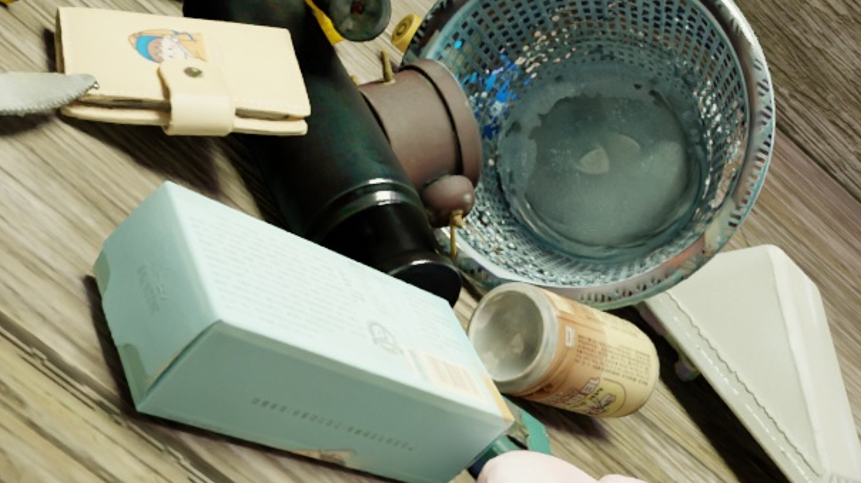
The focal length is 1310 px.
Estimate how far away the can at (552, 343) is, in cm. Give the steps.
Opposite edges: (470, 321), (657, 383)
Actual span ≈ 10.8 cm
Span in pixels = √((657 - 470)² + (383 - 321)²) = 197 px
Depth = focal length × actual span / span in pixels = 1310 × 10.8 / 197 = 71.8 cm
